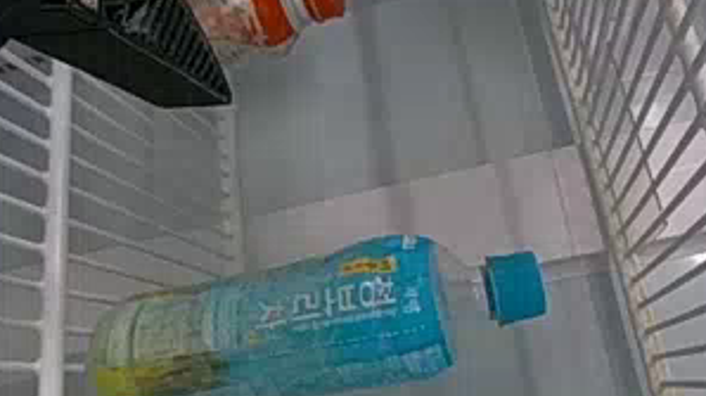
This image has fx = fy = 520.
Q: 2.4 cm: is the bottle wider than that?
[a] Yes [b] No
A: a
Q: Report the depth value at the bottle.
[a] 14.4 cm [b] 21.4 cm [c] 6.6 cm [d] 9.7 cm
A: b
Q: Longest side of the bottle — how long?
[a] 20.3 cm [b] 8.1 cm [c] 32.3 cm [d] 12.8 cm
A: a
